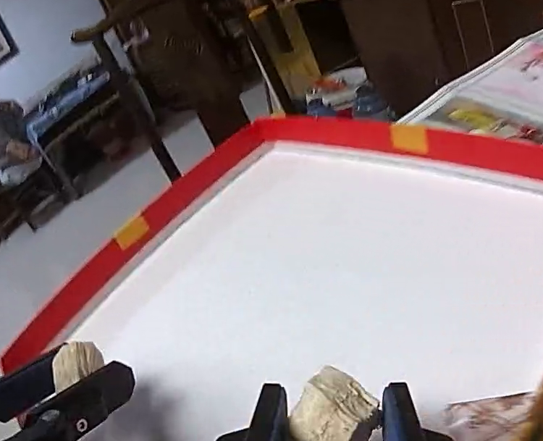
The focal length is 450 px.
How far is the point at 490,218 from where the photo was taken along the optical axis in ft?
0.662

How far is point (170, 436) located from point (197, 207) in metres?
0.176

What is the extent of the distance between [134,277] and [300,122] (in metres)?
0.159

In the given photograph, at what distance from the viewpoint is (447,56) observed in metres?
1.331

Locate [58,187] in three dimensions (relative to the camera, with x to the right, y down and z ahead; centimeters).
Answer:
(-183.9, -33.0, 353.5)

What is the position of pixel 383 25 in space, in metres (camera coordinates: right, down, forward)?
(0.372, -0.706, 1.451)

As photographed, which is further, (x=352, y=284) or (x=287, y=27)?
(x=287, y=27)

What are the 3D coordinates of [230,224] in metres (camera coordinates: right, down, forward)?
(-0.026, 0.002, 0.287)

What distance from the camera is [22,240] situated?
11.088ft

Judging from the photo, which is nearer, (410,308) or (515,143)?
(410,308)

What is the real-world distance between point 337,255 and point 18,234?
161.15 inches

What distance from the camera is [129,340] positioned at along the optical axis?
237 mm

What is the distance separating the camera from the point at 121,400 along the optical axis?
6.64 inches

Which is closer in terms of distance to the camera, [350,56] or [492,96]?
[492,96]

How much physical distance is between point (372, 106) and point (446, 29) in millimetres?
422

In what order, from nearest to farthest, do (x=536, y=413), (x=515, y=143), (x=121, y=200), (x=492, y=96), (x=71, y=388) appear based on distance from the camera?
(x=536, y=413) < (x=71, y=388) < (x=515, y=143) < (x=492, y=96) < (x=121, y=200)

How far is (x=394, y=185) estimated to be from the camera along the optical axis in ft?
0.829

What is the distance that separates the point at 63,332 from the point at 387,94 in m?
1.622

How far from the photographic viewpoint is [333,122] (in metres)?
0.295

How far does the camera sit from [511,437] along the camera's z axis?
0.321 ft

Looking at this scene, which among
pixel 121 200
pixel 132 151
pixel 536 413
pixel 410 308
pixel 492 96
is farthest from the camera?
pixel 132 151

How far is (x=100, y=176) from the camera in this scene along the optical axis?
3654 millimetres

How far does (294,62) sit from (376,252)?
6.811ft
